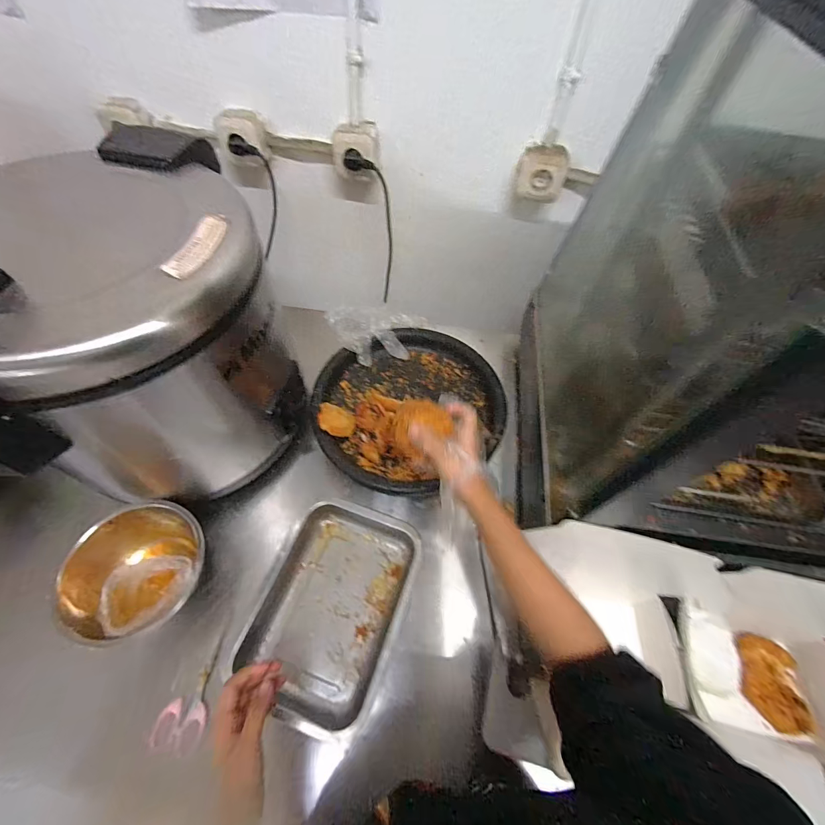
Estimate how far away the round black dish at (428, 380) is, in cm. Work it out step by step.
Edges: (311, 412), (507, 412)
Real span: about 34.5 cm
Apparent span = 507 - 311 = 196 px
Focal length: about 370 px
Depth = focal length * real span / apparent span = 370 * 34.5 / 196 = 65.1 cm
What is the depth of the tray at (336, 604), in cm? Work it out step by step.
Edges: (363, 514), (285, 716)
Real span: about 30.2 cm
Apparent span = sqrt((363 - 285)^2 + (716 - 514)^2) = 217 px
Depth = focal length * real span / apparent span = 370 * 30.2 / 217 = 51.5 cm
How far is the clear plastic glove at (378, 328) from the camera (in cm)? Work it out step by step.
Edges: (328, 325), (426, 321)
Real span: about 19.3 cm
Apparent span = sqrt((426 - 328)^2 + (325 - 321)^2) = 98 px
Depth = focal length * real span / apparent span = 370 * 19.3 / 98 = 72.9 cm
